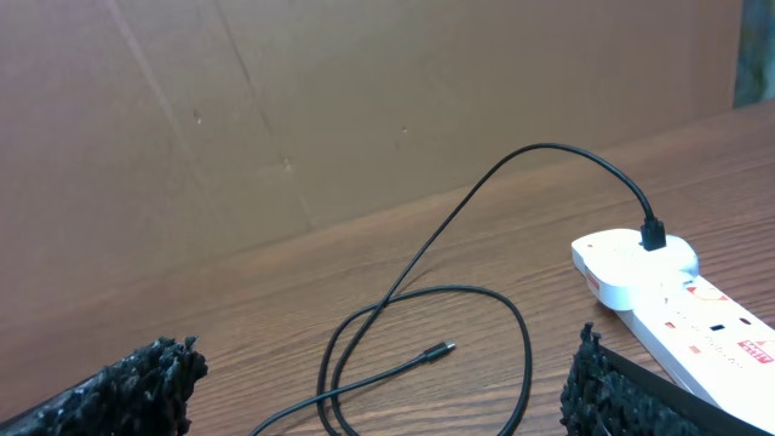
(1) With x increasing rightward, is the step dx from the image centre to the connector located at column 652, row 229 positive?
Solution: Yes.
(2) In a y-up frame laid over the photo, is the y component of the offset vector from the white socket strip located at column 704, row 337 toward the connector located at column 652, row 229 negative or positive?
Solution: Positive.
